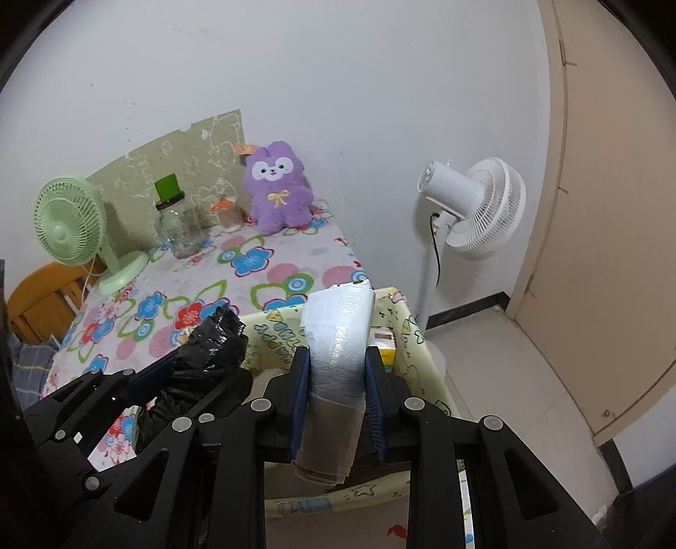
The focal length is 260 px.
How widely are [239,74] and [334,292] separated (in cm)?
61.6

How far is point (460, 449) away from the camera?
64 mm

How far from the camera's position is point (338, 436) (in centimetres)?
10.4

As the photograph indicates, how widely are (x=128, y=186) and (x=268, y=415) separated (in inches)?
29.21

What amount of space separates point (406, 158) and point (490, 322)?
37.32 inches

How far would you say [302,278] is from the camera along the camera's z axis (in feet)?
1.325

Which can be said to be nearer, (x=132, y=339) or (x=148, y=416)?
(x=148, y=416)

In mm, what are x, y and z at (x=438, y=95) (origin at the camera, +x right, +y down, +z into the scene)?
(286, -541, 533)

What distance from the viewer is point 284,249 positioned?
47.9cm

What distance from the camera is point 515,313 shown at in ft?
3.615

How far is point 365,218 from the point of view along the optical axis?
2.421 feet

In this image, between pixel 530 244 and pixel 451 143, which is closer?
pixel 451 143

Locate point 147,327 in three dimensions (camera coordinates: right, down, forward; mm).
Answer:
(-322, 65, 358)

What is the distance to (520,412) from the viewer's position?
2.555 feet

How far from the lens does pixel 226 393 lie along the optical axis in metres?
0.113

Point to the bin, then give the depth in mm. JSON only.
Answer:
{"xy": [406, 321], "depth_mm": 189}

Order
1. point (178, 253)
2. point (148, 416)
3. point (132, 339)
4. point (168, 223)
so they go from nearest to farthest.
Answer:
point (148, 416) → point (132, 339) → point (168, 223) → point (178, 253)

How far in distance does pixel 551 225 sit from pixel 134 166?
55.40 inches
